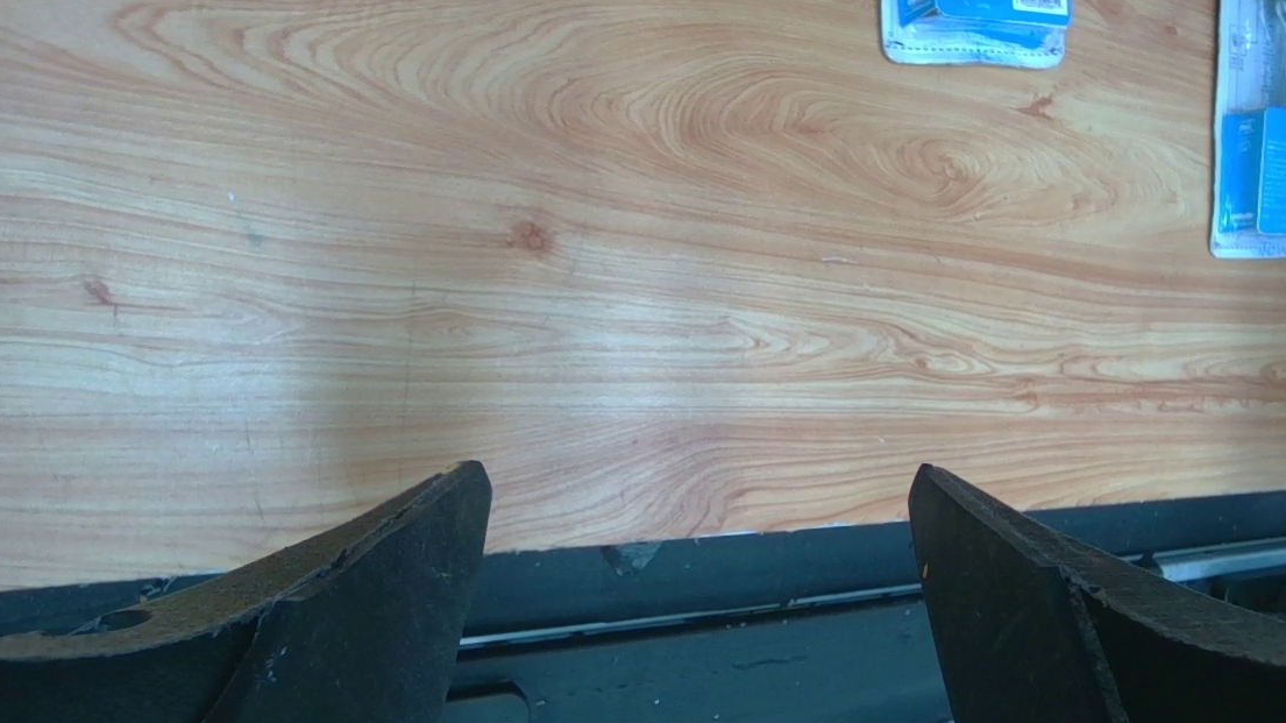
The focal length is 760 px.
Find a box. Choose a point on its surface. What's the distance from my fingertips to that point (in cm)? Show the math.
Where the fingertips would meet: at (699, 484), depth: about 14.9 cm
Box: at (1279, 143), depth: about 42.1 cm
Forward = object depth - fingertip depth = 42.1 - 14.9 = 27.2 cm
Right of the fingertips: about 32.6 cm
Down from the fingertips: about -15.7 cm
Straight-line distance = sqrt(forward^2 + right^2 + down^2) = sqrt(27.2^2 + 32.6^2 + (-15.7)^2) = 45.3 cm
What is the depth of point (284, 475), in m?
0.25
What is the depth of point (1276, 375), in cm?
46.7
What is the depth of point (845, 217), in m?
0.33
